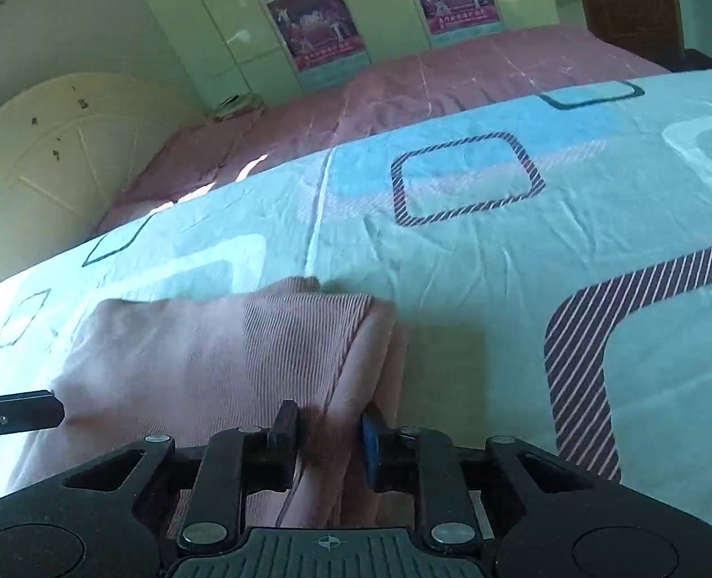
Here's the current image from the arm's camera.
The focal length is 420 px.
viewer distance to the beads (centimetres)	Not in frame.
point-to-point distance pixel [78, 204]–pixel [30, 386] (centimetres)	125.4
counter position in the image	Not in frame.
